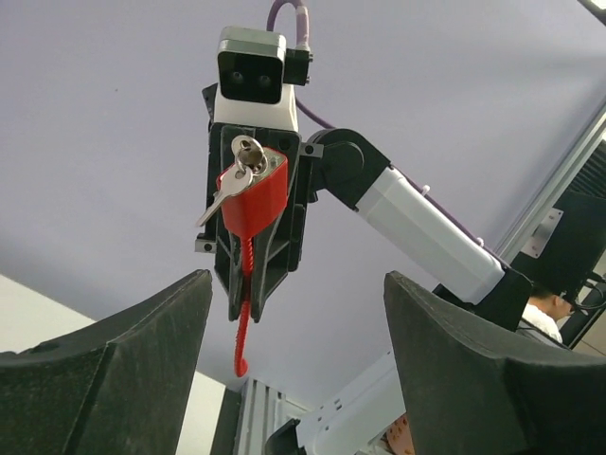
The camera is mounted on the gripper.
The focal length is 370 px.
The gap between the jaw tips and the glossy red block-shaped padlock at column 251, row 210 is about 0.039m.
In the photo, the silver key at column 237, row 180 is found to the left of the gripper.
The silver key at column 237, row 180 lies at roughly 0.157m from the camera.
